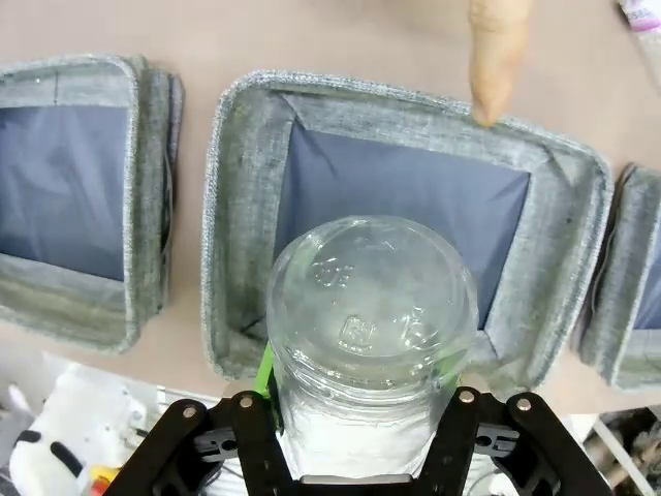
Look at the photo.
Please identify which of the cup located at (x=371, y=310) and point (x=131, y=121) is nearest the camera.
The cup located at (x=371, y=310).
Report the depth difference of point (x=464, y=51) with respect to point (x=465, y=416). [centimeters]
Around 17.3 centimetres.
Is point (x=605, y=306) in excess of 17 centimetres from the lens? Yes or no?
Yes.
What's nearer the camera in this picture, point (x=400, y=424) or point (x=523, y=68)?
Point (x=400, y=424).
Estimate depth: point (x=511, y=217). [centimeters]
Around 30.5 centimetres.
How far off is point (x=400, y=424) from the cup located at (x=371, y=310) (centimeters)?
Around 3.7 centimetres.
